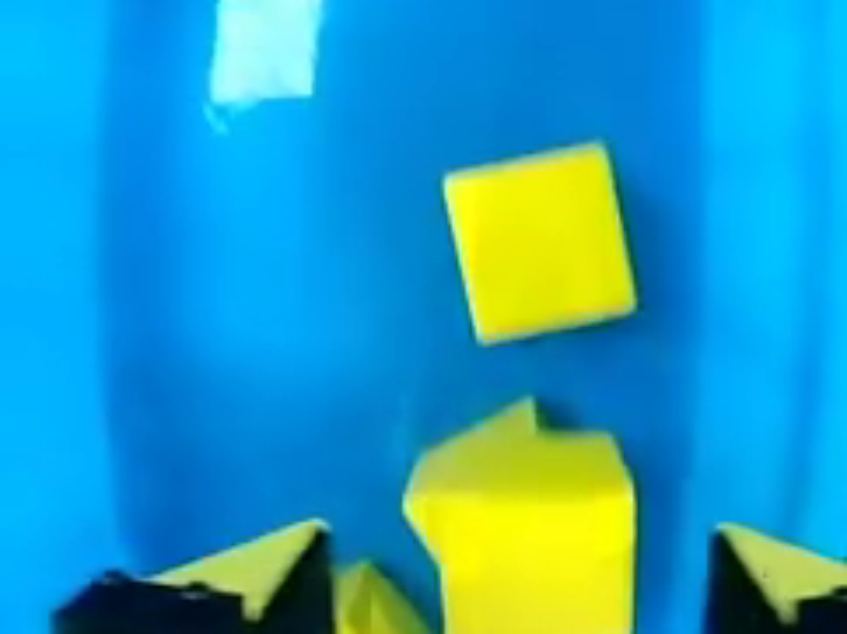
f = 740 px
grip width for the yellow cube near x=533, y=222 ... 33 millimeters
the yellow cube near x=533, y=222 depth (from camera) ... 146 millimeters
